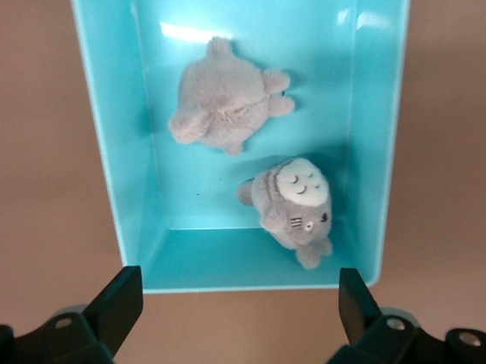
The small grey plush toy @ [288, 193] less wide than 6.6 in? yep
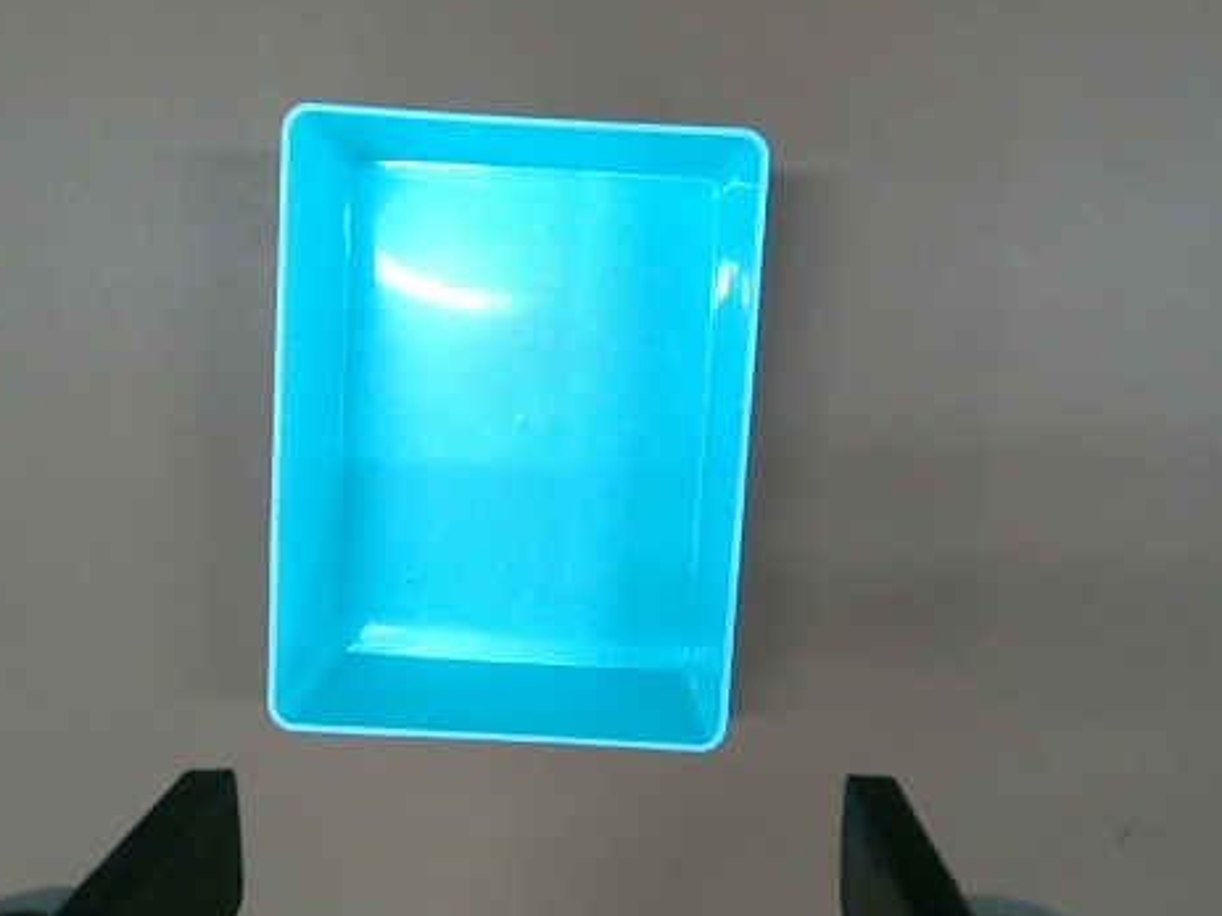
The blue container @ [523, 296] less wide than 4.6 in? nope
